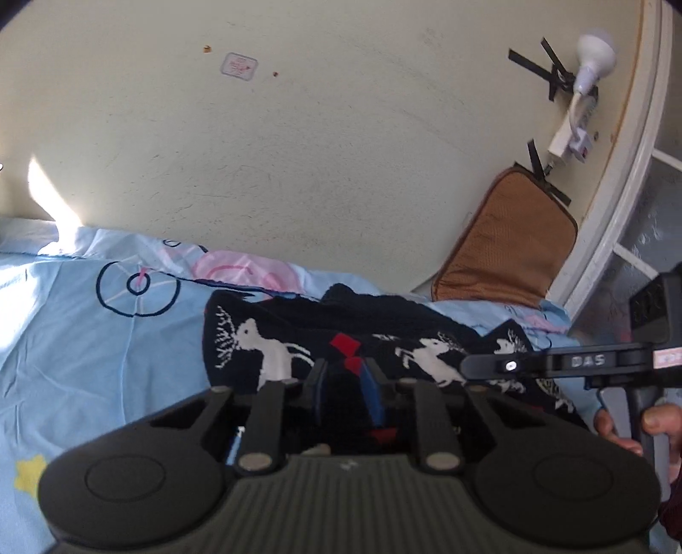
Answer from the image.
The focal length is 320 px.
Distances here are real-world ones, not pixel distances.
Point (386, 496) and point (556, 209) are 61.2 cm apart.
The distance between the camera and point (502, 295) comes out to 53.3 cm.
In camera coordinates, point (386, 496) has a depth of 4.9 cm.
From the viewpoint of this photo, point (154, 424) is 6.9 cm away.
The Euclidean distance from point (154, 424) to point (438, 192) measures 41.2 cm.
